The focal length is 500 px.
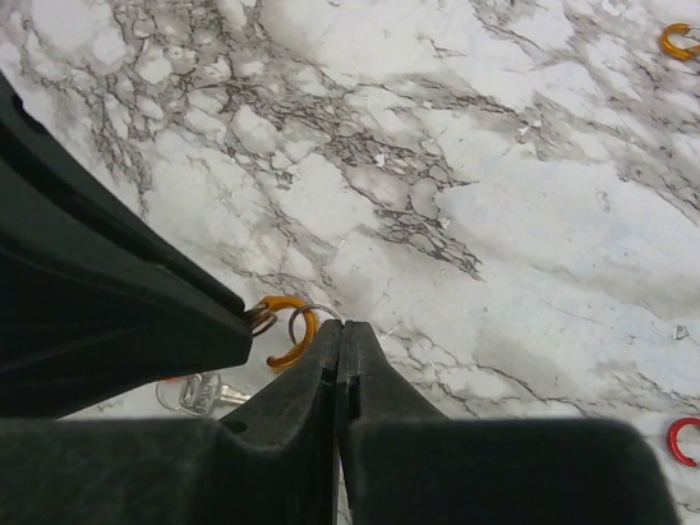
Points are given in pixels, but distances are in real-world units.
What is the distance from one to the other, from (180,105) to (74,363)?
250mm

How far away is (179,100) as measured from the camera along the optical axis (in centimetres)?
33.5

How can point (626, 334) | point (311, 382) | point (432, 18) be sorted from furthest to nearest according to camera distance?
point (432, 18) > point (626, 334) > point (311, 382)

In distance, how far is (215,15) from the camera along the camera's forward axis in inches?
14.01

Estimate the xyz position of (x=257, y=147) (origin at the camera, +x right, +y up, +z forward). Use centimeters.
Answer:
(-5.7, 7.1, 31.5)

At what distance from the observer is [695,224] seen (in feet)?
0.858

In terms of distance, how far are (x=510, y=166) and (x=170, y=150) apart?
0.210 meters

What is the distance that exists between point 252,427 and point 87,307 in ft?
0.201

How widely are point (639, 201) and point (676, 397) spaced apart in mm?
105

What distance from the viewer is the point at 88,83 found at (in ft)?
1.151

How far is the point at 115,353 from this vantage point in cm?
12.7

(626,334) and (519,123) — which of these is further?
(519,123)

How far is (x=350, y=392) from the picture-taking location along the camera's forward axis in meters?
0.090

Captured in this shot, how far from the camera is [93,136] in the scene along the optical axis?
335mm

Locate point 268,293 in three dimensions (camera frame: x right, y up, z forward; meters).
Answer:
(-0.045, -0.017, 0.282)

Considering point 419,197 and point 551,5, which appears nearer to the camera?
point 419,197

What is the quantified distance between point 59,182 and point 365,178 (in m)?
0.206

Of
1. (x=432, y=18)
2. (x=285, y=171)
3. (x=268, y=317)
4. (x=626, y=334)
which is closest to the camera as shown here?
(x=268, y=317)

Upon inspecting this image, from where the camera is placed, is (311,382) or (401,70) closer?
(311,382)

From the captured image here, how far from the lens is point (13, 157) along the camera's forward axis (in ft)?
0.322

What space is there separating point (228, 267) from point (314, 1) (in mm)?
197

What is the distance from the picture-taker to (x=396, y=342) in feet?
0.863

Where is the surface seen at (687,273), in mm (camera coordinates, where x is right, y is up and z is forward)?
(176, -6, 254)
